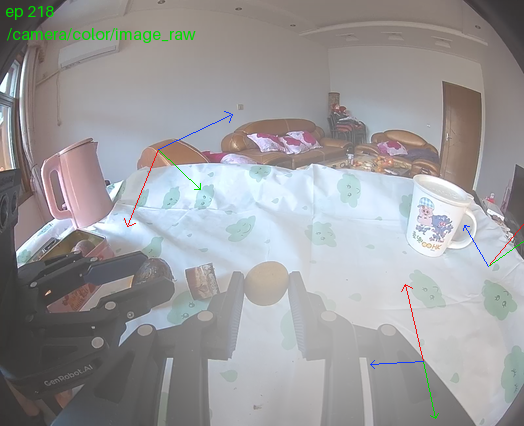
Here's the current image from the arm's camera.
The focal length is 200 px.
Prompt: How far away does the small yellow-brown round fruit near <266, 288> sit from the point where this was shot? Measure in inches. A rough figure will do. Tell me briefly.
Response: Depth: 4 inches.

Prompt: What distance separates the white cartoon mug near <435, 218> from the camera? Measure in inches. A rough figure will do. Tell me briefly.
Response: It's 7 inches away.

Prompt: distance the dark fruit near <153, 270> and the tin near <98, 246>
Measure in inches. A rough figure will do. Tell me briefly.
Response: Close to 7 inches.

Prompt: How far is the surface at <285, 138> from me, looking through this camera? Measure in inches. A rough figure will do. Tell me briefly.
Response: Around 103 inches.

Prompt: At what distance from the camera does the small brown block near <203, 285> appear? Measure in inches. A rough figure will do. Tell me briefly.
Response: Somewhere near 7 inches.

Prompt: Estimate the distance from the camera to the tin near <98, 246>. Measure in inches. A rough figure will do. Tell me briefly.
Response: It's 8 inches away.

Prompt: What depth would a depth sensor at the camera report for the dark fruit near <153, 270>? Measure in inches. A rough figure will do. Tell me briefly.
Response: About 5 inches.

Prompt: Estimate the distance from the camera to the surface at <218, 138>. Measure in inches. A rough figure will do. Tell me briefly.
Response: About 102 inches.

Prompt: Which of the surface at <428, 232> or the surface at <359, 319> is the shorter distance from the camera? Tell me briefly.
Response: The surface at <359, 319> sits closer.

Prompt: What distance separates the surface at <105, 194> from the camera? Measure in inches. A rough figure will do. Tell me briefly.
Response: It's 16 inches away.

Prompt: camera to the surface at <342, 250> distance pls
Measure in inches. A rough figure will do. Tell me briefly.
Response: That's 10 inches.

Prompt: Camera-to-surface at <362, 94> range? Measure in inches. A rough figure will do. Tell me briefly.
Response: It's about 126 inches away.

